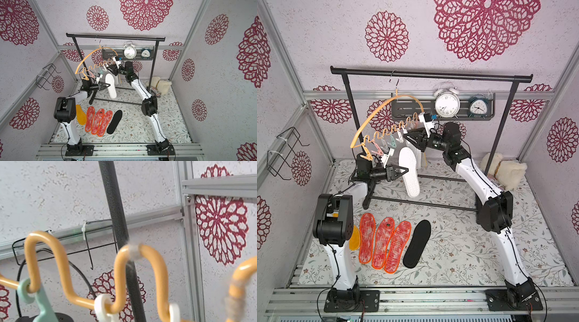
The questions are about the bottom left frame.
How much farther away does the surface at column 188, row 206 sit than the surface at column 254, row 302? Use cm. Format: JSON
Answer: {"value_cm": 17.7}
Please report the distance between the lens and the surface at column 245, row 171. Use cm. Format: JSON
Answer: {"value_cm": 37.7}
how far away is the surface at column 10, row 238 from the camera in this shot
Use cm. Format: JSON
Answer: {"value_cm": 55.7}
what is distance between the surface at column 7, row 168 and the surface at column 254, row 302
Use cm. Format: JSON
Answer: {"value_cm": 59.4}
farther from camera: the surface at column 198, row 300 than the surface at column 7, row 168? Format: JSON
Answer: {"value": true}
